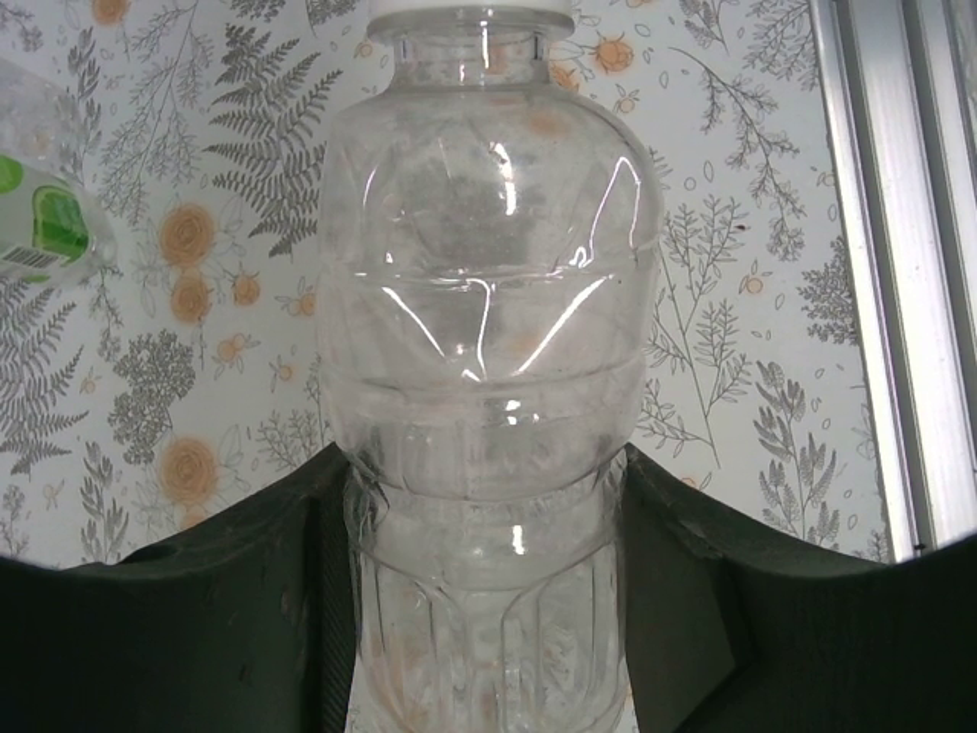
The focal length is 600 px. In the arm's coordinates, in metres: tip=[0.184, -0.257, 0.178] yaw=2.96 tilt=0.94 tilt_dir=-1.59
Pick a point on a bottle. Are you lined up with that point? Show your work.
Bottle: at (55, 235)
Where the gripper would land if it went straight down: (487, 443)
Error right in the image: about -0.285 m
Error up in the image: about 0.106 m
Image right, in the arm's axes = (cos(yaw), sin(yaw)) = (cos(2.96), sin(2.96)) = (-0.984, 0.181)
Image up, in the arm's axes = (-sin(yaw), cos(yaw)) = (-0.181, -0.984)
Move = error right * image right + error up * image up = -0.285 * (-0.984, 0.181) + 0.106 * (-0.181, -0.984) = (0.261, -0.156) m
Target = tip + move = (0.184, -0.257) + (0.261, -0.156) = (0.445, -0.413) m
Distance to move = sqrt(0.261^2 + (-0.156)^2) = 0.304 m
Lined up (within 0.02 m)? 0.304 >= 0.02, so no
